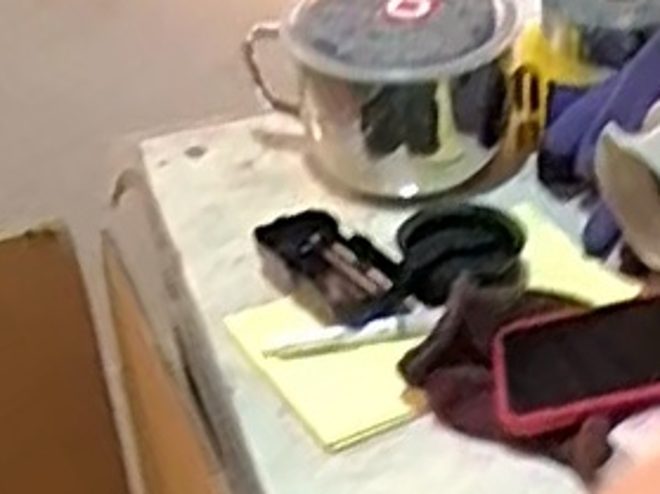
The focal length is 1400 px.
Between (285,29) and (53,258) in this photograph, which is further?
(285,29)

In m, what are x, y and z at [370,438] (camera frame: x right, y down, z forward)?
(0.021, 0.098, 0.718)

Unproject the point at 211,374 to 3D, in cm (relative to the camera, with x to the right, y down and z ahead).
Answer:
(-6.4, 7.0, 77.0)

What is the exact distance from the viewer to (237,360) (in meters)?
0.78

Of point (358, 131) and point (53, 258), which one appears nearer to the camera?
point (53, 258)

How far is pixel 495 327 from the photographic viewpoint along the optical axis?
0.73 m

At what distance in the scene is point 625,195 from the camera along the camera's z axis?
750mm

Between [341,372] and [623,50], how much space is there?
0.979ft

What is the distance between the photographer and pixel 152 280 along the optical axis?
905mm

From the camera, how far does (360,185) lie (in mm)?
895

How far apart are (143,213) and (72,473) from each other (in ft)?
0.59

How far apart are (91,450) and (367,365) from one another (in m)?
0.22

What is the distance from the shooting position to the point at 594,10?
944 mm

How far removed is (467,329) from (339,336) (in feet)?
0.28

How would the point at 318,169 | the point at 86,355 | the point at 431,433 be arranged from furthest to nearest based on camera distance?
the point at 318,169
the point at 86,355
the point at 431,433

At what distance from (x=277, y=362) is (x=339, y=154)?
19.6cm

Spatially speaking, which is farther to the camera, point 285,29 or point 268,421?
point 285,29

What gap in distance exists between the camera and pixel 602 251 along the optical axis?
0.84 meters

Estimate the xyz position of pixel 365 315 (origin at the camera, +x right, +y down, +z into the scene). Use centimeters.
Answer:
(2.0, 3.8, 77.1)

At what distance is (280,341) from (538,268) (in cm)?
15.2

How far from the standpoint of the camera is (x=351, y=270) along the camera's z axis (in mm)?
833

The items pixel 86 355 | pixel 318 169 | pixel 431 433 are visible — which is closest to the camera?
pixel 431 433

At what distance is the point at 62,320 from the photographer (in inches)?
31.71
